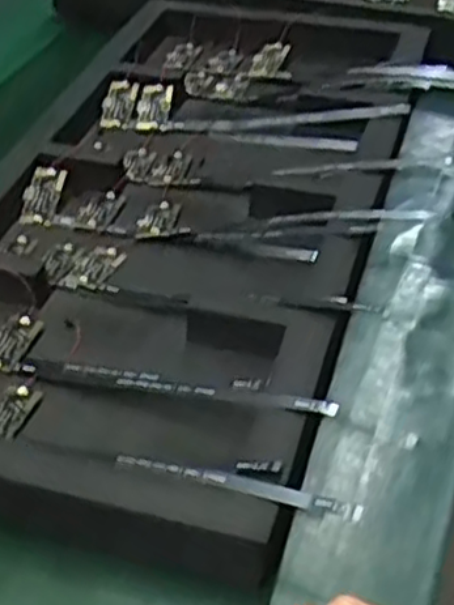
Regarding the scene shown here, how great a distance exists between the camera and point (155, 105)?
0.577 metres

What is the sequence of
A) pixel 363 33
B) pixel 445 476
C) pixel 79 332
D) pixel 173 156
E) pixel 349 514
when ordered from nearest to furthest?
pixel 349 514, pixel 445 476, pixel 79 332, pixel 173 156, pixel 363 33

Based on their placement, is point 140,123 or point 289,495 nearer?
point 289,495

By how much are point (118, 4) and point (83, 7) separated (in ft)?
0.139

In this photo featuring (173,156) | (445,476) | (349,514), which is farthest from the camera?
(173,156)

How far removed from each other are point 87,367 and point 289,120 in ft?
0.825

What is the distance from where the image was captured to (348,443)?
38.1 centimetres

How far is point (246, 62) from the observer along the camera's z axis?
0.640 m

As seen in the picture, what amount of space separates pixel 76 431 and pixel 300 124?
0.287 metres

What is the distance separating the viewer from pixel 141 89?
585 millimetres

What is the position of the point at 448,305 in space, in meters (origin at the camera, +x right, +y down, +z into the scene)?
(0.118, 0.002, 0.466)

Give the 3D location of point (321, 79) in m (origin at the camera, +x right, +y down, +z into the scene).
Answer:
(0.064, -0.152, 0.609)

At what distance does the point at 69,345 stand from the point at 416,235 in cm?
21.2

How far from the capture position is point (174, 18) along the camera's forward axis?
26.87 inches

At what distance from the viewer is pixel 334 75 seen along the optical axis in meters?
0.614

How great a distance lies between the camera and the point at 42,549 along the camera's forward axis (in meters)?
0.331

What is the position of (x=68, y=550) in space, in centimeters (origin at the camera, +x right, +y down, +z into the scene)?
(-6.4, 10.0, 33.1)

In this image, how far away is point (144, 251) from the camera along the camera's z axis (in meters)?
0.474

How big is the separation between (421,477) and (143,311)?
159mm

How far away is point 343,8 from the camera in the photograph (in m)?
0.669

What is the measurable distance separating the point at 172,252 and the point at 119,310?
0.053 m

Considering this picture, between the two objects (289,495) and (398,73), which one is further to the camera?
(398,73)

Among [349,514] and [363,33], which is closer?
[349,514]
